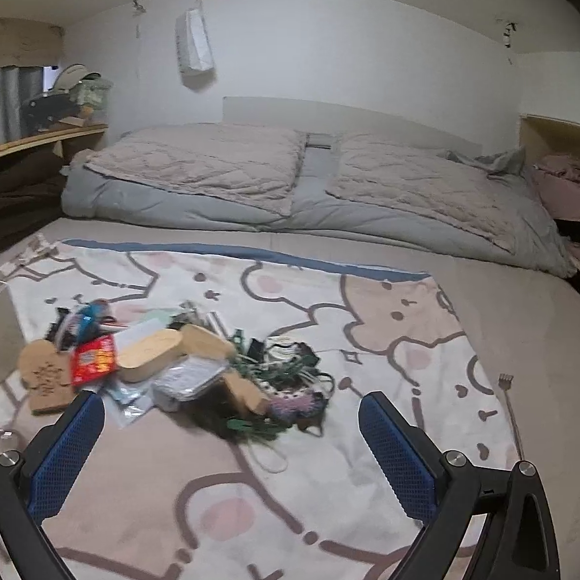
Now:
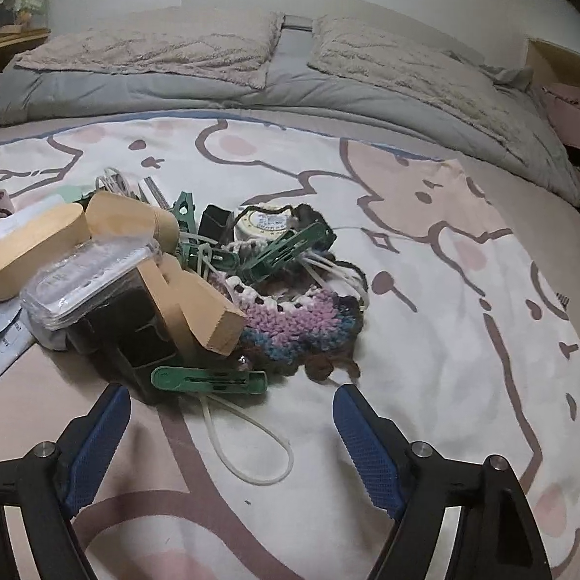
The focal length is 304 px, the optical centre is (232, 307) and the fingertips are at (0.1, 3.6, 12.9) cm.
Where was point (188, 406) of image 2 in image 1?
[240, 439]
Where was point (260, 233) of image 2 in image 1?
[279, 356]
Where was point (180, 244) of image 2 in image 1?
[237, 362]
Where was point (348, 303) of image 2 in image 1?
[319, 395]
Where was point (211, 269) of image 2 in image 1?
[254, 377]
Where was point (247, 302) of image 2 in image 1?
[270, 394]
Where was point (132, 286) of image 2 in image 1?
[218, 384]
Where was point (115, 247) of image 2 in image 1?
[206, 363]
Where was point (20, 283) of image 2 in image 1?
[148, 374]
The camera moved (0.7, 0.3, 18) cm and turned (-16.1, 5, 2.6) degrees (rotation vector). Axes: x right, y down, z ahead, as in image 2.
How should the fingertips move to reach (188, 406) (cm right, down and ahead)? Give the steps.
Match in image 1: (240, 439)
Lens distortion: too large to triangulate
Depth ≈ 13.6 cm
Right of the camera ≈ -2.1 cm
Down from the camera ≈ 4.6 cm
Offset = (right, down, depth) − fingertips = (-2.1, 4.6, 13.6) − (0.1, 3.6, 12.9) = (-2.2, 1.0, 0.7) cm
Is that point where the fingertips would close? maybe
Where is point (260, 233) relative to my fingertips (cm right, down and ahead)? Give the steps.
Match in image 1: (279, 356)
Lens distortion: too large to triangulate
Depth ≈ 18.4 cm
Right of the camera = (x − centre x) × depth / focal length = (260 − 232) × 18.4 / 304 = 1.7 cm
Down from the camera = (y − centre y) × depth / focal length = (233 − 307) × 18.4 / 304 = -4.5 cm
Offset = (right, down, depth) − fingertips = (1.7, -4.5, 18.4) − (0.1, 3.6, 12.9) = (1.6, -8.1, 5.5) cm
Is that point where the fingertips would close? no
